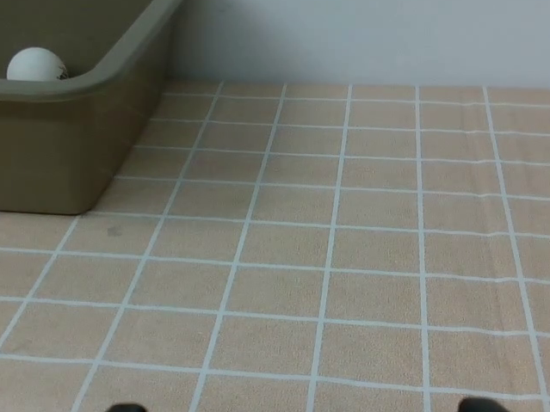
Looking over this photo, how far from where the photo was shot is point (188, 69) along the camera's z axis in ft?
1.970

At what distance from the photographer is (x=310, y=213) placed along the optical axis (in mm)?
440

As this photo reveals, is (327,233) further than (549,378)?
Yes

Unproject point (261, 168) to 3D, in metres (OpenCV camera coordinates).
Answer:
(-0.009, -0.023, 0.484)

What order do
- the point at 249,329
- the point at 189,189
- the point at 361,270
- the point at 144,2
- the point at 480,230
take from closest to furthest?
1. the point at 249,329
2. the point at 361,270
3. the point at 480,230
4. the point at 189,189
5. the point at 144,2

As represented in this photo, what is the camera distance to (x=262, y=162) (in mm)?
491

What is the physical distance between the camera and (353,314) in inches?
14.42

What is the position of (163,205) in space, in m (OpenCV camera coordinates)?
(-0.064, 0.000, 0.451)

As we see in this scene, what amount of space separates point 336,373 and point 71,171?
7.14 inches

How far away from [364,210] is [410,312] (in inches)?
3.56

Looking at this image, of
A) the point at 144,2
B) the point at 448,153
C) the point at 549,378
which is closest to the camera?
the point at 549,378

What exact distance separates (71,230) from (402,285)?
18.3cm

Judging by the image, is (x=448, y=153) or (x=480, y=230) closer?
(x=480, y=230)

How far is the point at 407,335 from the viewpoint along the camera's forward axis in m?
0.354

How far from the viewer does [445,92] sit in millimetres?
571

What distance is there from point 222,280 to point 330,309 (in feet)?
0.189

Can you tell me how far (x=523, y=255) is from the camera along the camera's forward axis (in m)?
0.404

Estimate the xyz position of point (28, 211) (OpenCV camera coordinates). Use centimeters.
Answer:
(-13.8, 0.3, 44.1)

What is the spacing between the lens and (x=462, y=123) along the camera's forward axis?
53.0 centimetres

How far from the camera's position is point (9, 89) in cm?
36.8

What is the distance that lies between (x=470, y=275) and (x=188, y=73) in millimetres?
300

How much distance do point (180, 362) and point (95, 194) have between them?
0.138m

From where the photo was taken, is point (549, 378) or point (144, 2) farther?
point (144, 2)
